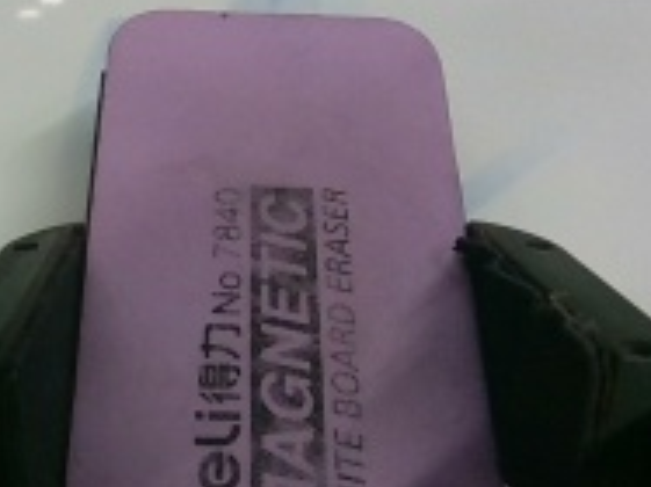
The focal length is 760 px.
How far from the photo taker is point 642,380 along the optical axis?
0.070 m

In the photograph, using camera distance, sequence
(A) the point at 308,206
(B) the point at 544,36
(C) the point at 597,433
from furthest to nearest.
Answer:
(B) the point at 544,36
(A) the point at 308,206
(C) the point at 597,433

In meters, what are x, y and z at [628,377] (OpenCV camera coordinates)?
(0.026, 0.012, 0.070)

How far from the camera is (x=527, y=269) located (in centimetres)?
8.4

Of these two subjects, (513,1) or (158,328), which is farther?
(513,1)

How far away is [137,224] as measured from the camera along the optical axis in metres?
0.088

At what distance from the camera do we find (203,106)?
98 millimetres

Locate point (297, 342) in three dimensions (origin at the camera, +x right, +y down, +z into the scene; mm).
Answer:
(-3, 11, 85)

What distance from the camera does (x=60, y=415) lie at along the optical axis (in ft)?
0.246

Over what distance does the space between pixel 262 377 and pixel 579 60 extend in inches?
4.45

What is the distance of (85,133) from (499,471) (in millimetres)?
93

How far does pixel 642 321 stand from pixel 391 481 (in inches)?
1.13

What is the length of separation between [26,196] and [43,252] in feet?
0.166

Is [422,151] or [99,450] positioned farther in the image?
[422,151]

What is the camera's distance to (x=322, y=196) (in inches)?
3.71

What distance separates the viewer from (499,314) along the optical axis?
86 millimetres

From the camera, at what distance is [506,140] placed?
15.1cm

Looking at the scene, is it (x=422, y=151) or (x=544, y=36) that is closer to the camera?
(x=422, y=151)

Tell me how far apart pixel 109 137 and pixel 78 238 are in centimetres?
1.4

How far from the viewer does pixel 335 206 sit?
0.308ft

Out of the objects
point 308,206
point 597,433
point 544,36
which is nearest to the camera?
point 597,433

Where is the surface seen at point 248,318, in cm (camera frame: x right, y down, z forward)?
(-0.9, 0.8, 8.5)

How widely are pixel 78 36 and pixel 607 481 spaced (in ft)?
0.400
